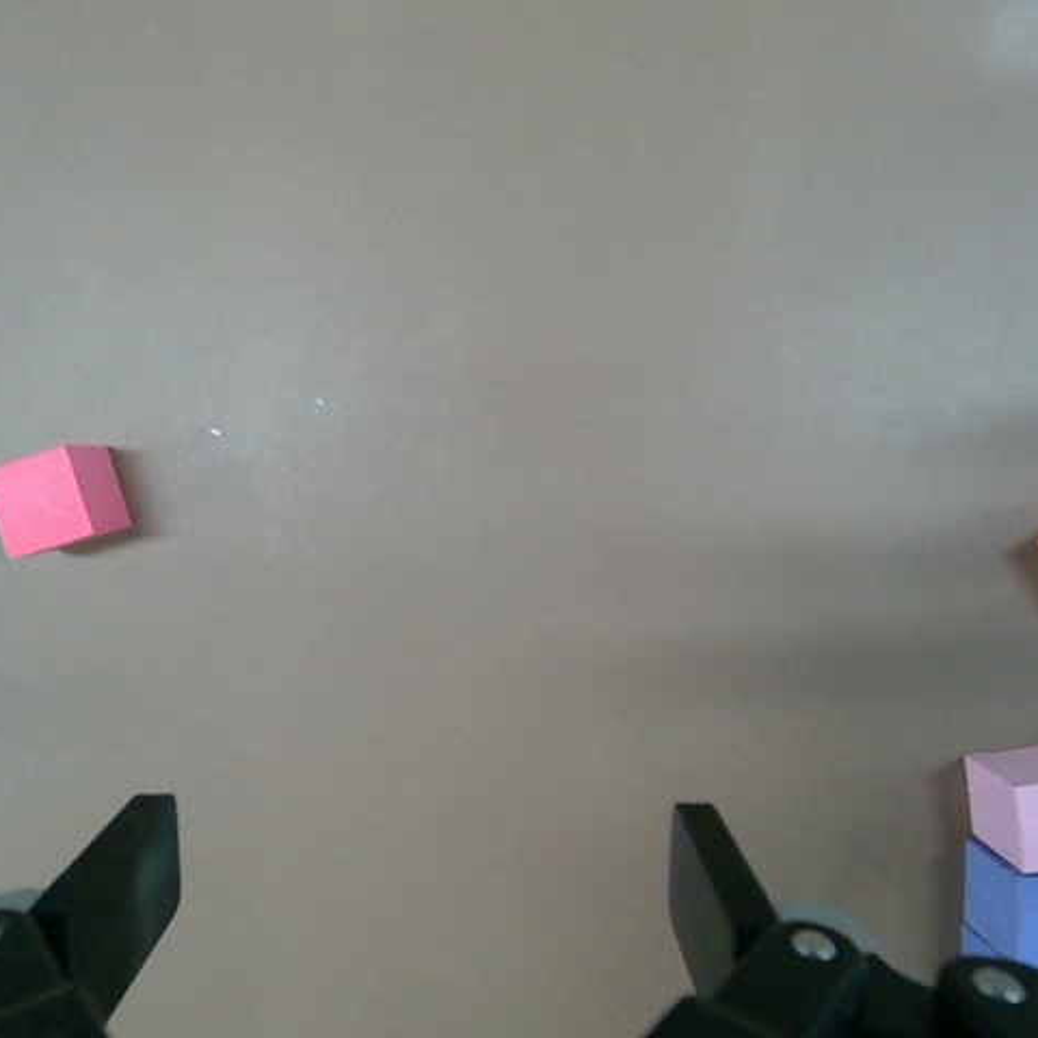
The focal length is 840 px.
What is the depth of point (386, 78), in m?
0.567
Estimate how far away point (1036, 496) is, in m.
0.580
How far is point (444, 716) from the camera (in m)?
0.600
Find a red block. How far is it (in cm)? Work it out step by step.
Position in the image: (57, 498)
Edge pixels: (42, 453), (71, 546)
Size in pixels = √((71 - 42)² + (546 - 453)²) = 97 px
True size ≈ 6.2 cm
Depth = focal length × true size / size in pixels = 840 × 6.2 / 97 = 53.7 cm
